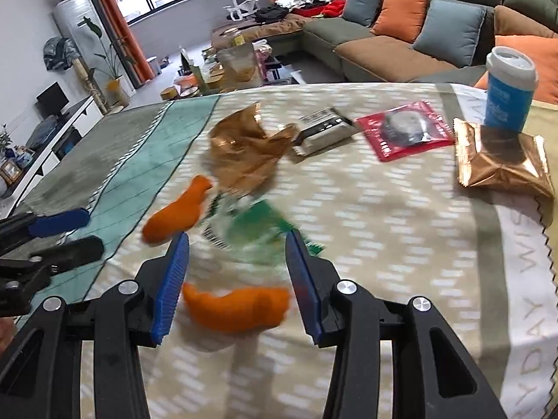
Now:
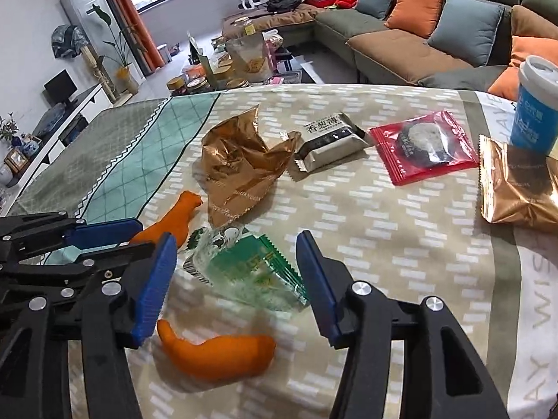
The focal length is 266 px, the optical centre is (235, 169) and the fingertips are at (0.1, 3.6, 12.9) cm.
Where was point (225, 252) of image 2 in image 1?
[239, 219]
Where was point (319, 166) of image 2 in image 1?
[314, 151]
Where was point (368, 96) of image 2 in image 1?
[354, 92]
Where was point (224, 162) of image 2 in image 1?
[230, 151]
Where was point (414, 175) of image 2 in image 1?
[396, 153]
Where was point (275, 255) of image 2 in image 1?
[283, 220]
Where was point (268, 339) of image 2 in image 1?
[283, 291]
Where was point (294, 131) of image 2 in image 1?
[291, 123]
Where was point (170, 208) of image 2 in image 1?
[182, 193]
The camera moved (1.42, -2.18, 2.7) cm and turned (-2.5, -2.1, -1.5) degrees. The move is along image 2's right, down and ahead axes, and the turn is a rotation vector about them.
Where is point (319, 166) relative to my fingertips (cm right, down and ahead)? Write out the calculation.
In image 1: (314, 151)
Lens distortion: small
With the camera's turn undone = (314, 151) rotated by (2.5, 2.1, 1.5) degrees = (326, 141)
Parallax in y = 141 - 166 = -25 px
Pixels from centre = 141 - 169 = -28 px
Depth = (focal length × move down - pixels from centre × move ahead) / parallax = (266 × (-2.18) - (-28) × 2.7) / (-25) = (-579.88 - (-75.6)) / (-25) = -504.28 / (-25) = 20.2 cm
Right of the camera ≈ 6.7 cm
Down from the camera ≈ -0.2 cm
From the fingertips = (right, down, depth) - fingertips = (6.7, -0.2, 20.2) - (0.1, 3.6, 12.9) = (6.6, -3.8, 7.3) cm
Between the fingers? no
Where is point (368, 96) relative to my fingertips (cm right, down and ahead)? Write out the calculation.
In image 1: (354, 92)
Lens distortion: large, but it mostly cancels out here
With the camera's turn undone = (354, 92) rotated by (2.5, 2.1, 1.5) degrees = (370, 81)
Parallax in y = 81 - 96 = -15 px
Pixels from centre = 81 - 169 = -88 px
Depth = (focal length × move down - pixels from centre × move ahead) / parallax = (266 × (-2.18) - (-88) × 2.7) / (-15) = (-579.88 - (-237.6)) / (-15) = -342.28 / (-15) = 22.8 cm
Right of the camera ≈ 13.0 cm
Down from the camera ≈ -7.1 cm
From the fingertips = (right, down, depth) - fingertips = (13.0, -7.1, 22.8) - (0.1, 3.6, 12.9) = (12.9, -10.7, 9.9) cm
Between the fingers? no
